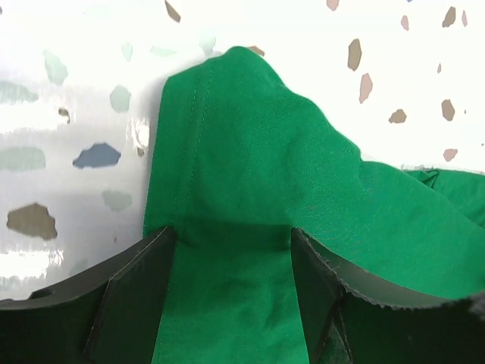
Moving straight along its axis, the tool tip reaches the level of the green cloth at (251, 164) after 3.5 cm.
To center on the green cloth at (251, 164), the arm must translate right.
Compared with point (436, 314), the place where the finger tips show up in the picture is higher.
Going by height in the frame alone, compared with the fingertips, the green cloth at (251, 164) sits higher.
